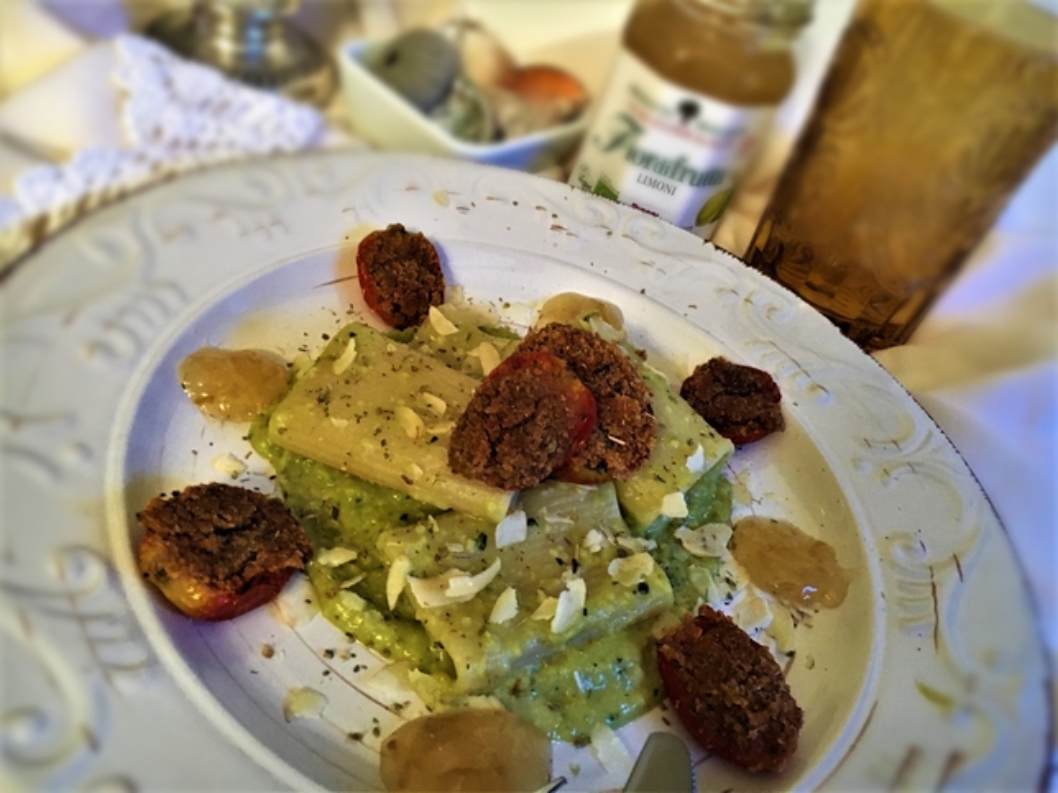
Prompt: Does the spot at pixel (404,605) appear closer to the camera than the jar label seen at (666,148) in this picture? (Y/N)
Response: N

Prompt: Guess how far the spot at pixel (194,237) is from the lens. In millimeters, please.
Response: approx. 655 mm

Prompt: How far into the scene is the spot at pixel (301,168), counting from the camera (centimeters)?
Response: approx. 71.0 cm

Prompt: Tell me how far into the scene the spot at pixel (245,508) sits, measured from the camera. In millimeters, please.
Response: approx. 556 mm

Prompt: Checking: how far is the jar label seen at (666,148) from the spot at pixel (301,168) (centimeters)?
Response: approx. 30.5 cm

